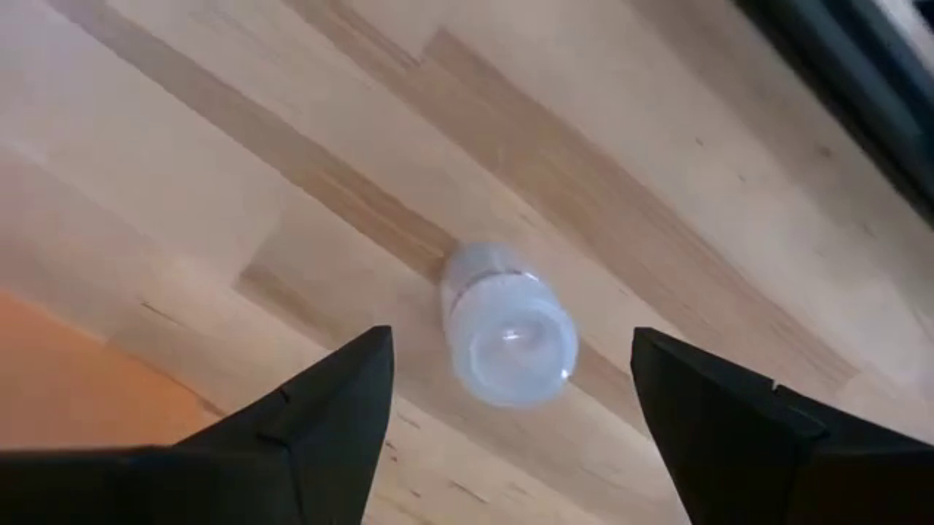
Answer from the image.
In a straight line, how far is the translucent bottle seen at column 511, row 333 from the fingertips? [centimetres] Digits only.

1.0

